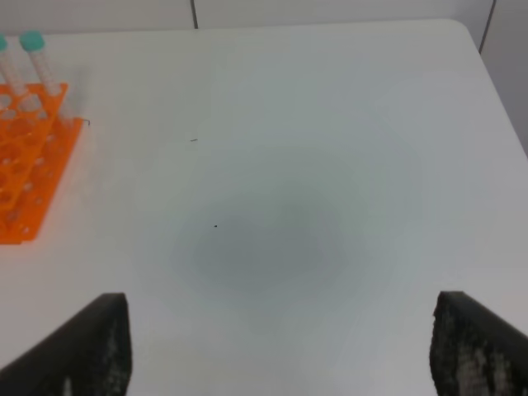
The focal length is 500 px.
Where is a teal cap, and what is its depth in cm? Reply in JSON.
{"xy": [31, 40], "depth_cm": 48.0}
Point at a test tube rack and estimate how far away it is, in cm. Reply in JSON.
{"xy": [37, 142], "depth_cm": 48.0}
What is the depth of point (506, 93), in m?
0.765
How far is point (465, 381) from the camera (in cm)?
10.5
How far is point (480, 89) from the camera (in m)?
0.582
